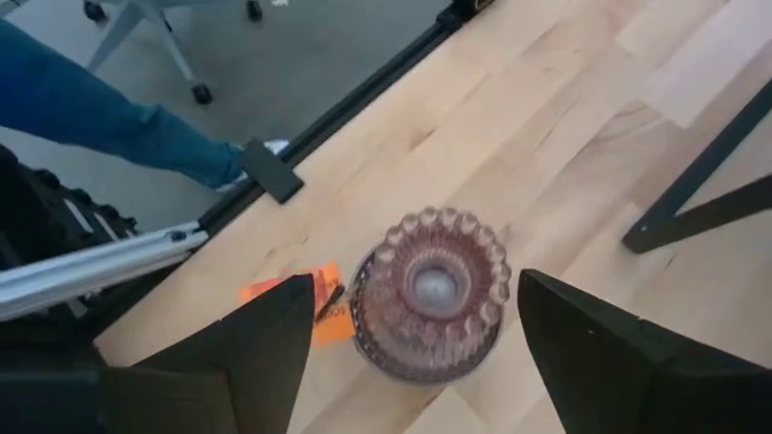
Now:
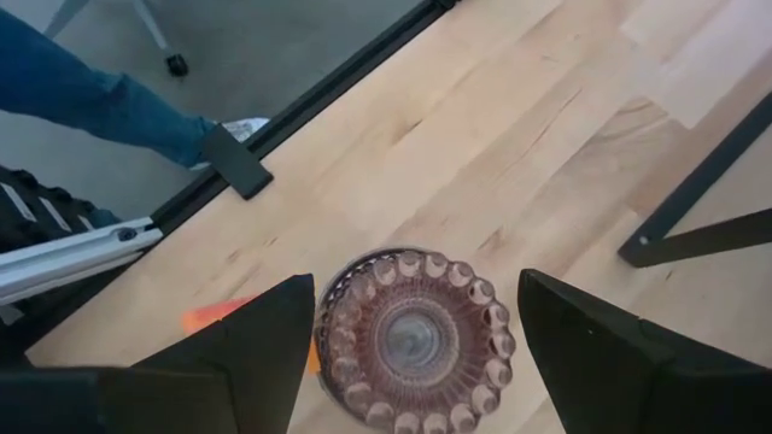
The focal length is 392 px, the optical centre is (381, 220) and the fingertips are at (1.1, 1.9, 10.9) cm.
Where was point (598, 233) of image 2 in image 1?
[601, 225]
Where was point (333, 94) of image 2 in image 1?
[354, 110]
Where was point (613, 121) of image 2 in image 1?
[611, 123]
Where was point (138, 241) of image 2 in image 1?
[187, 242]
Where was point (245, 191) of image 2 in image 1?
[280, 196]
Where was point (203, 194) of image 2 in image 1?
[242, 201]
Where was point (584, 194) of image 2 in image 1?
[586, 191]
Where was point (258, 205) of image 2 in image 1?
[292, 208]
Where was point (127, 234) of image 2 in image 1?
[179, 235]
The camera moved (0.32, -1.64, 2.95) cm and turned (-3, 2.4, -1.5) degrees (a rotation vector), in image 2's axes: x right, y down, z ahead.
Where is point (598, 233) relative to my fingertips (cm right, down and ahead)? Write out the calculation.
In image 1: (601, 225)
Lens distortion: small
Without the rotation = (601, 225) rotated by (3, -2.4, 1.5) degrees = (580, 210)
Disparity in y = 210 − 233 = -23 px
Pixels from centre = 210 − 220 = -10 px
Depth = (focal length × move down − pixels from centre × move ahead) ÷ disparity = (392 × (-1.64) − (-10) × 2.95) ÷ (-23) = (-642.88 − (-29.5)) ÷ (-23) = -613.38 ÷ (-23) = 26.7 cm
Right of the camera ≈ 15.0 cm
Down from the camera ≈ 0.9 cm
Offset = (right, down, depth) − fingertips = (15.0, 0.9, 26.7) − (1.1, 1.9, 10.9) = (13.9, -1.0, 15.8) cm
Between the fingers? no
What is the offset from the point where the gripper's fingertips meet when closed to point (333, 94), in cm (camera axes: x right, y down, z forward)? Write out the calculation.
In image 1: (354, 110)
Lens distortion: small
Without the rotation = (354, 110) rotated by (3, -2.4, 1.5) degrees = (340, 86)
Disparity in y = 86 − 94 = -8 px, too small to triangulate
Depth ≈ 29.5 cm
Right of the camera = (x − centre x) × depth ÷ focal length = (333 − 381) × 29.5 ÷ 392 = -3.6 cm
Down from the camera = (y − centre y) × depth ÷ focal length = (94 − 220) × 29.5 ÷ 392 = -9.5 cm
Offset = (right, down, depth) − fingertips = (-3.6, -9.5, 29.5) − (1.1, 1.9, 10.9) = (-4.7, -11.4, 18.6) cm
Between the fingers? no
